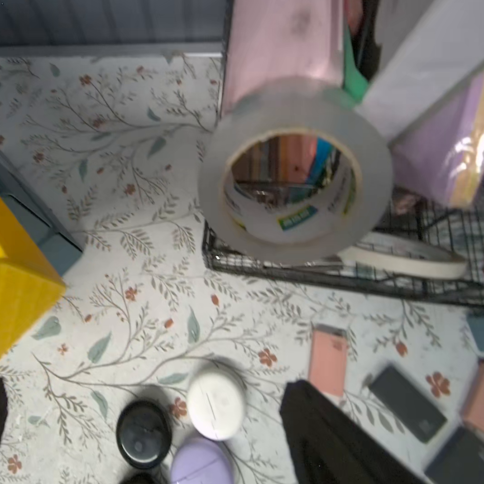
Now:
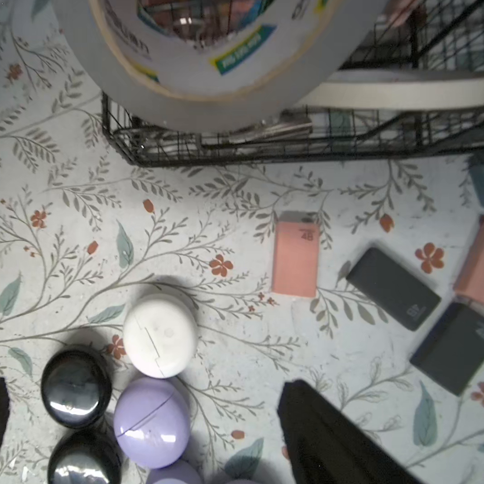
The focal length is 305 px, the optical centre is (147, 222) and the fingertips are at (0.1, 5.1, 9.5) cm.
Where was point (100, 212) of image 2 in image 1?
[178, 297]
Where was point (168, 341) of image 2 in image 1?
[223, 408]
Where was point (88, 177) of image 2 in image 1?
[172, 270]
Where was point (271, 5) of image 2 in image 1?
[315, 195]
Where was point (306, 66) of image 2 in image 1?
[336, 239]
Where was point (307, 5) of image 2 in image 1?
[337, 206]
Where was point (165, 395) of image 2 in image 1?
[216, 455]
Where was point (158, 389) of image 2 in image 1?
[210, 448]
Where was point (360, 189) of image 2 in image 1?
[380, 318]
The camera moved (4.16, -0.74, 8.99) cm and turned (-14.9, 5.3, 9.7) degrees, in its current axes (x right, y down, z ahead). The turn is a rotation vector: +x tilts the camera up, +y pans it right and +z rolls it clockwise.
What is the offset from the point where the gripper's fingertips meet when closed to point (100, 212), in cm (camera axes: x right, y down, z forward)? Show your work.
Same point in image 1: (178, 297)
Lens distortion: small
Without the rotation = (178, 297) rotated by (14.9, -5.3, -9.7) degrees = (154, 213)
Disparity in x = 154 - 100 = 54 px
Pixels from centre = 154 - 147 = 7 px
Depth = (focal length × move right - pixels from centre × move ahead) / disparity = (305 × 4.16 - 7 × 8.99) / 54 = (1268.8 - 62.93) / 54 = 1205.87 / 54 = 22.3 cm
Right of the camera = (x - centre x) × depth / focal length = (100 - 147) × 22.3 / 305 = -3.4 cm
Down from the camera = (y - centre y) × depth / focal length = (212 - 222) × 22.3 / 305 = -0.7 cm
From the fingertips = (right, down, depth) - fingertips = (-3.4, -0.7, 22.3) - (0.1, 5.1, 9.5) = (-3.5, -5.8, 12.8) cm
Is that point where the fingertips would close? no
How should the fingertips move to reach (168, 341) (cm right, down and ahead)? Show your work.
Same point in image 1: (223, 408)
Lens distortion: small, but non-square pixels can throw off triangulation
Depth ≈ 19.1 cm
Right of the camera ≈ 1.4 cm
Down from the camera ≈ 7.0 cm
From the fingertips = (right, down, depth) - fingertips = (1.4, 7.0, 19.1) - (0.1, 5.1, 9.5) = (1.3, 1.9, 9.6) cm
Is that point where the fingertips would close? no
